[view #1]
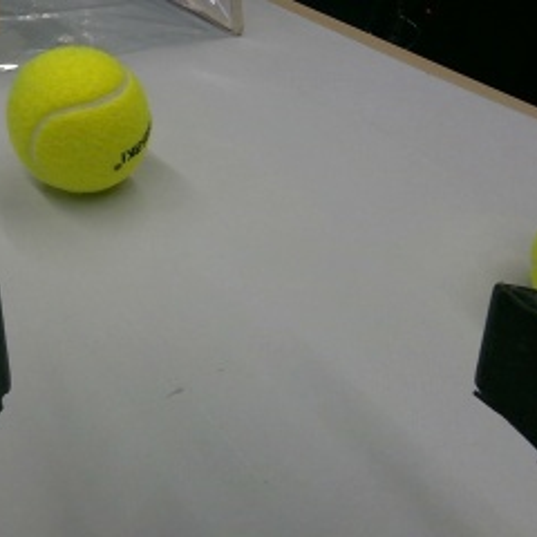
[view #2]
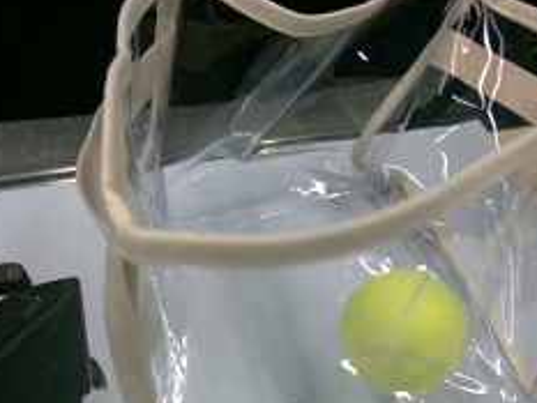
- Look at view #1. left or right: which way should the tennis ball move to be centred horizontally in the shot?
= right
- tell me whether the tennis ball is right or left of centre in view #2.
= right
